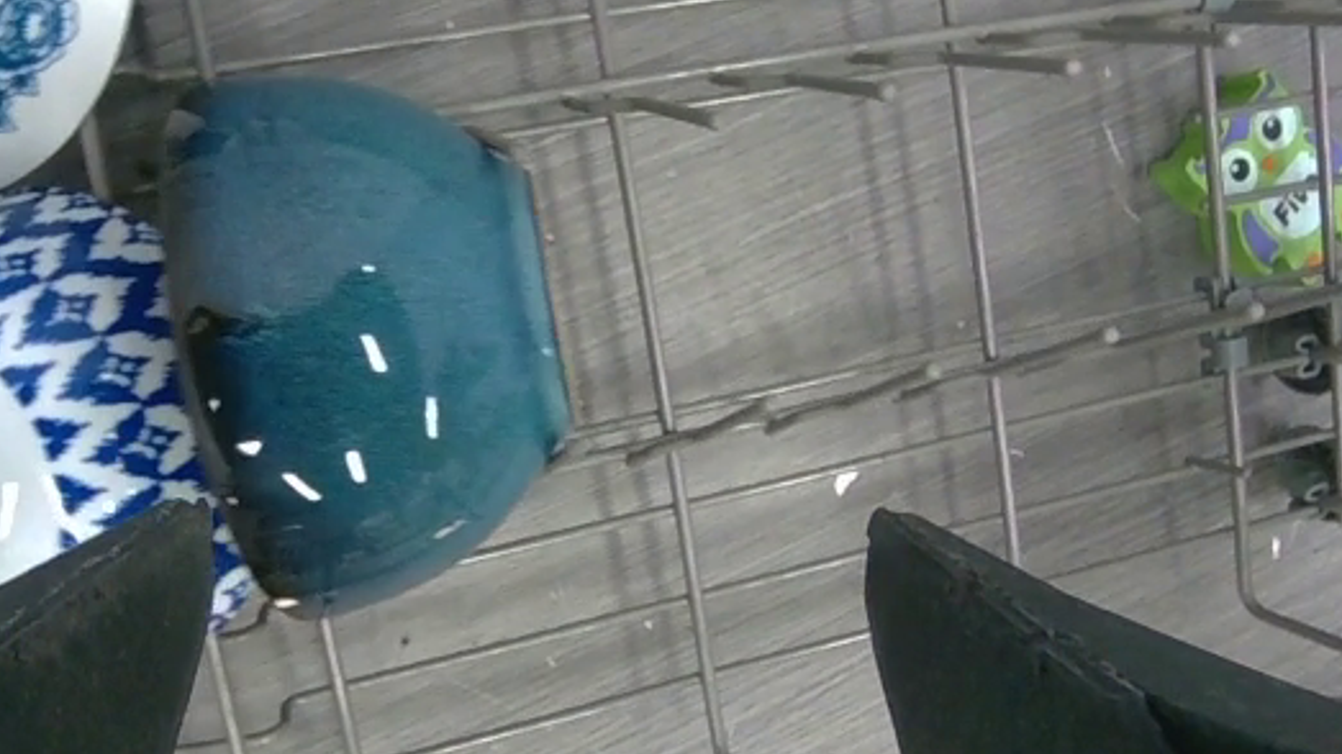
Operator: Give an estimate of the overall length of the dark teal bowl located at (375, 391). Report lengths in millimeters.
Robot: 104
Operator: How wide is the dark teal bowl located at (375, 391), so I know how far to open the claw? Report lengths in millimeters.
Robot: 71
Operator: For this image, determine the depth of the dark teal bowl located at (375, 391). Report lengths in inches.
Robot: 8.0
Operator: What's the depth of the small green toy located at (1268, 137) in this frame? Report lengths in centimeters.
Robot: 38.1
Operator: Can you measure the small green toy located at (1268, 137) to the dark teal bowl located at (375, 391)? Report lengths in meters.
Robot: 0.343
